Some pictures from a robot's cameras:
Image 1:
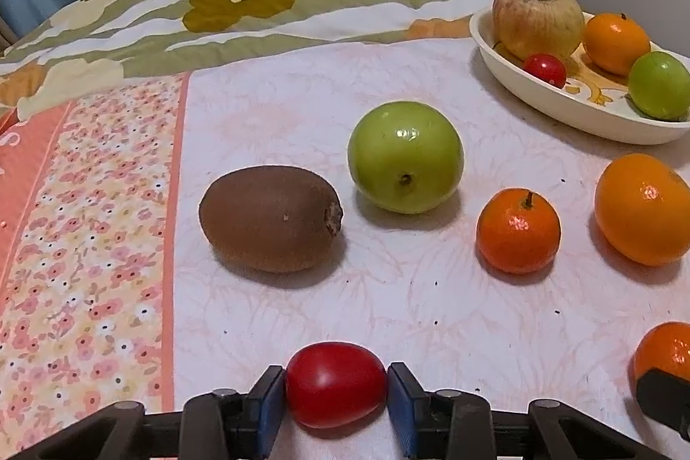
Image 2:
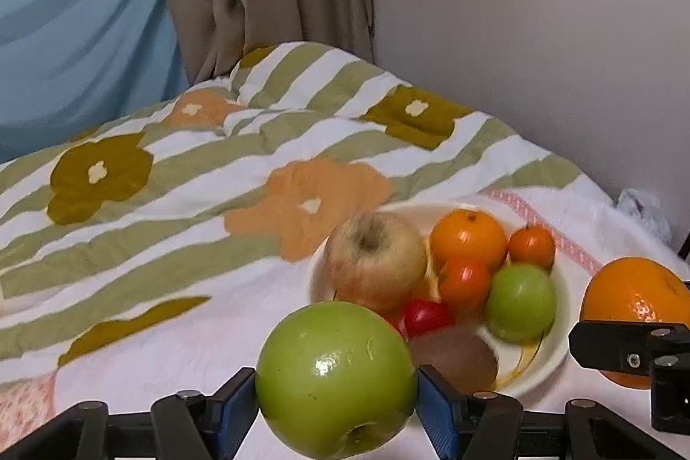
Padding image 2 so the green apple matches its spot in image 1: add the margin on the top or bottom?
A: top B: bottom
B
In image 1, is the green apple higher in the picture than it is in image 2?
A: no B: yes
B
